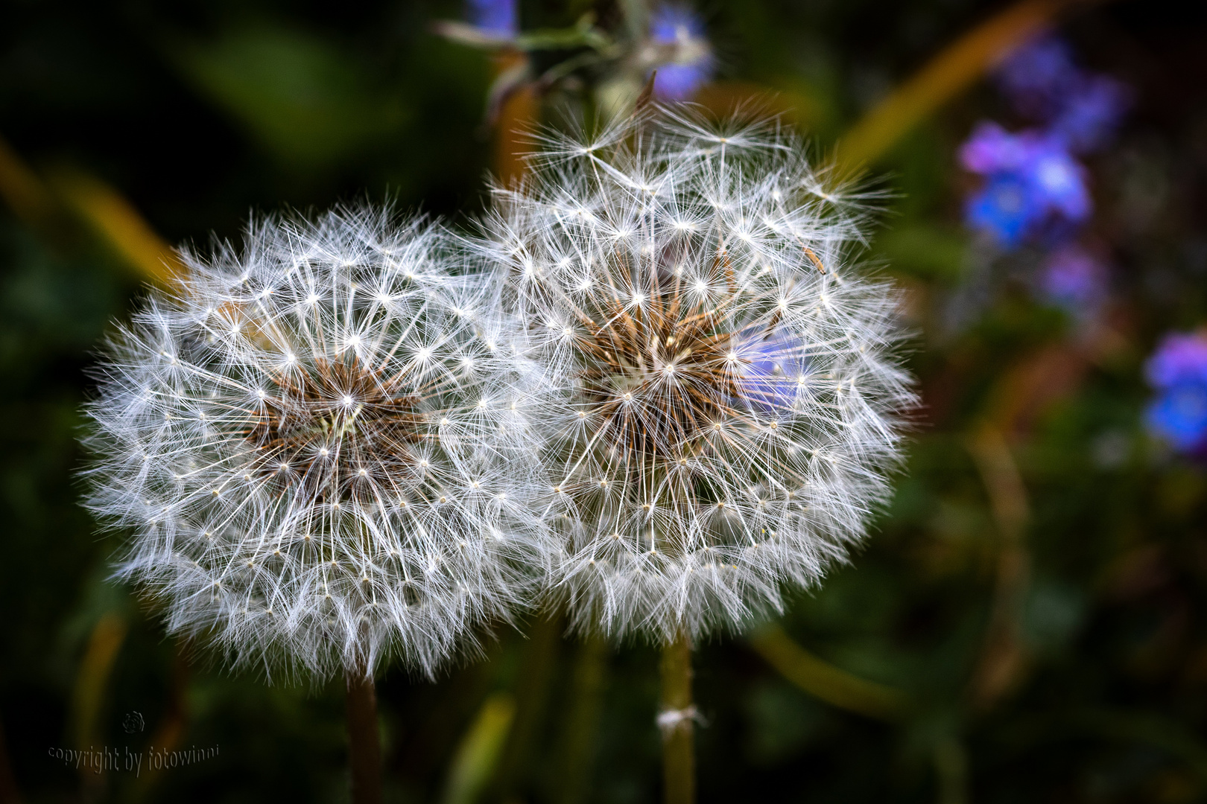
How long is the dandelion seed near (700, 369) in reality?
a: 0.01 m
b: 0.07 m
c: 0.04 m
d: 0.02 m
c

